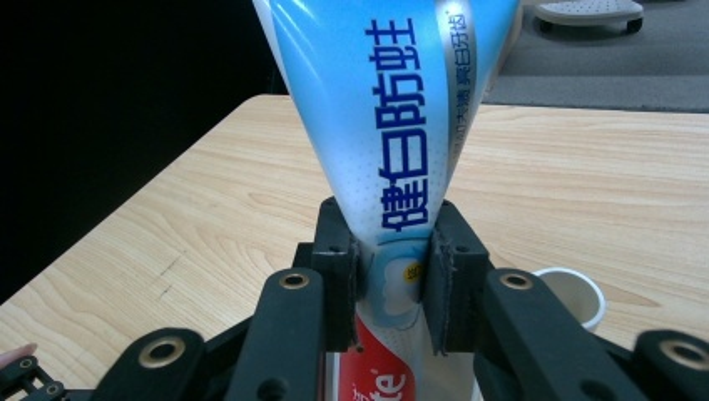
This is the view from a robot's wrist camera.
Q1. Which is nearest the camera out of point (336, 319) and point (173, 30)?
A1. point (336, 319)

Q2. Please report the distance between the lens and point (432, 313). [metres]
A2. 0.08

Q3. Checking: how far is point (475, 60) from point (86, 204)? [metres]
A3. 1.50

